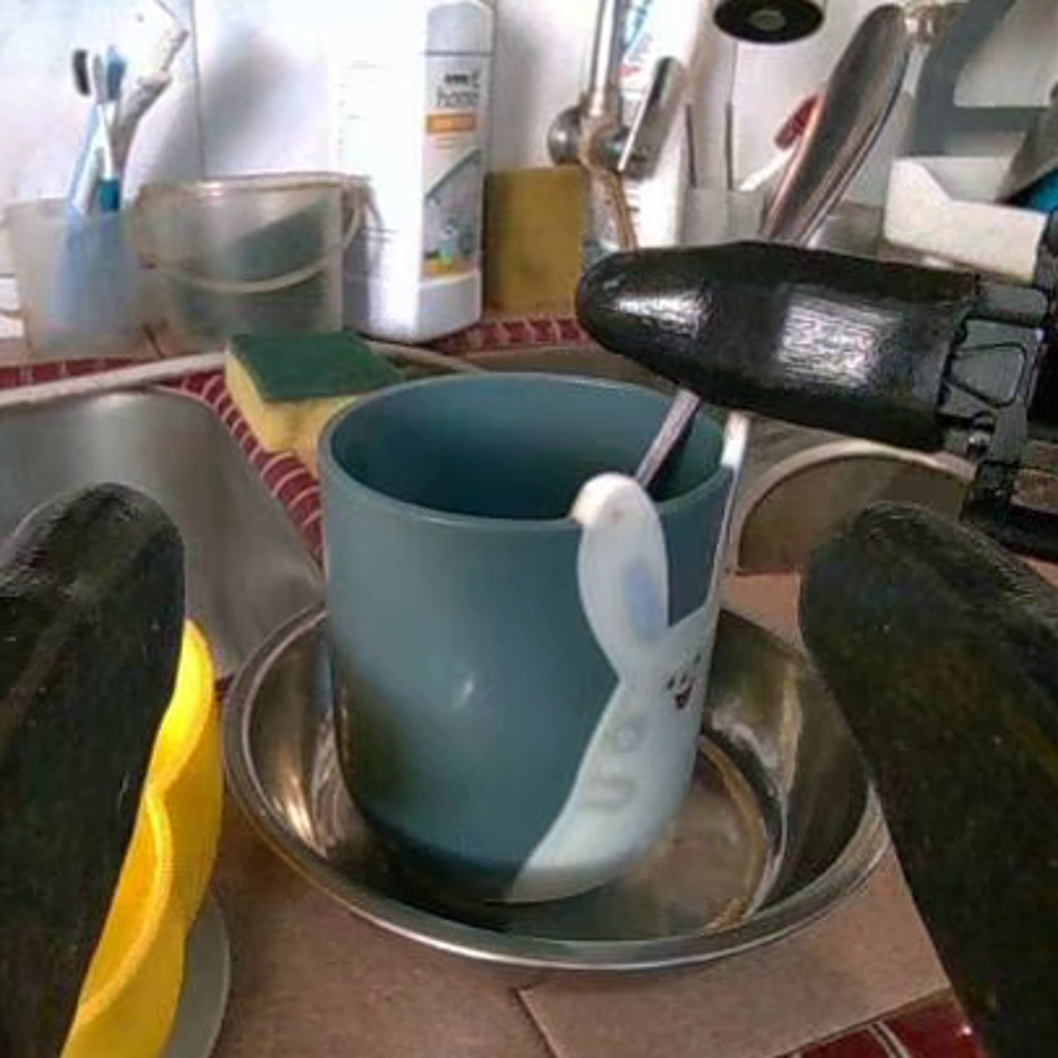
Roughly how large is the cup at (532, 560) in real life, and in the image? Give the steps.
Physical size ≈ 12.0 cm
Edge pixels: (532, 376), (532, 900)
Size in the image = 900 − 376 = 524 px
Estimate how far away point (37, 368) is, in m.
0.572
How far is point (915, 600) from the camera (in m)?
0.085
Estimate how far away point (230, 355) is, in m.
0.517
